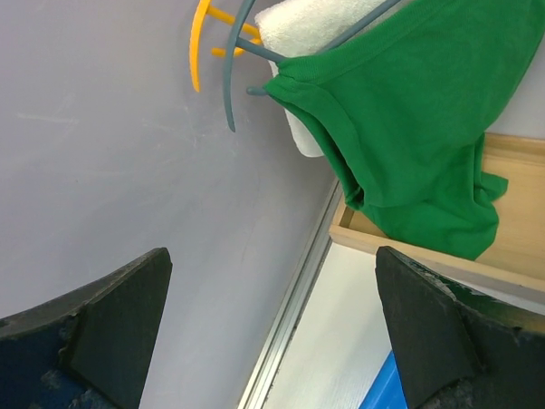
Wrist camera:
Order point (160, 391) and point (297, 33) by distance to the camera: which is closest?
The nearer one is point (297, 33).
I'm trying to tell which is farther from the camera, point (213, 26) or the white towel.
Looks like point (213, 26).
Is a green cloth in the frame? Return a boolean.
true
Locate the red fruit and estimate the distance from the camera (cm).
This photo doesn't show any red fruit.
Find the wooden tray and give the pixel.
(525, 226)
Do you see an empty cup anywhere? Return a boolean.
false
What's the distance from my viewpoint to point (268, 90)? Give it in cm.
I'd say 28 cm.
